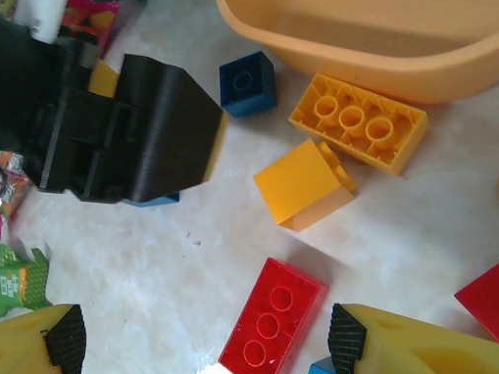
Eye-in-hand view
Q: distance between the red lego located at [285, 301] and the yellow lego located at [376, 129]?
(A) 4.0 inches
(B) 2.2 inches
(A) 4.0 inches
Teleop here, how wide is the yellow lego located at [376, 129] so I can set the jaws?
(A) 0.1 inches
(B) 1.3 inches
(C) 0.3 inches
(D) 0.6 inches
(B) 1.3 inches
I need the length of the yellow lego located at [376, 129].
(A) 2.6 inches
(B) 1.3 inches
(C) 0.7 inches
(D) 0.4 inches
(A) 2.6 inches
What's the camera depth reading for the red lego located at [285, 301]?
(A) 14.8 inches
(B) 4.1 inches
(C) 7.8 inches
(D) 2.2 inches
(C) 7.8 inches
